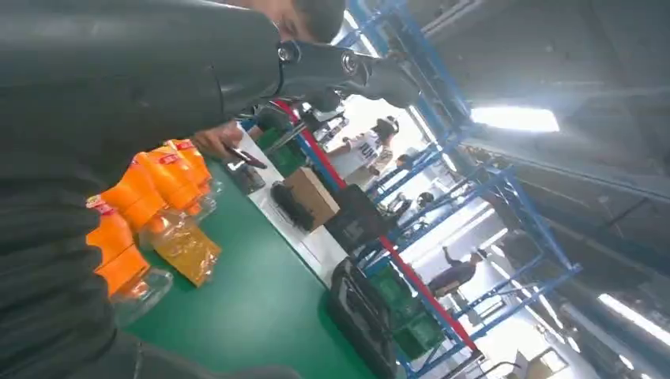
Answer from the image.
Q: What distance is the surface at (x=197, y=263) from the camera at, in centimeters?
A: roughly 50.1 cm
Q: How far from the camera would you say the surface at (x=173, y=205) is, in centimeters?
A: roughly 49.2 cm
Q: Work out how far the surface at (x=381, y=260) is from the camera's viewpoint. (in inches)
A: roughly 96.0 in
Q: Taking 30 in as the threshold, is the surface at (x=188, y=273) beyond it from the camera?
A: nope
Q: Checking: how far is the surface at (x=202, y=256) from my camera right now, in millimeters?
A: roughly 521 mm
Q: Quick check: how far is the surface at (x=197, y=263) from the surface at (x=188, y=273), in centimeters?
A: roughly 3.6 cm
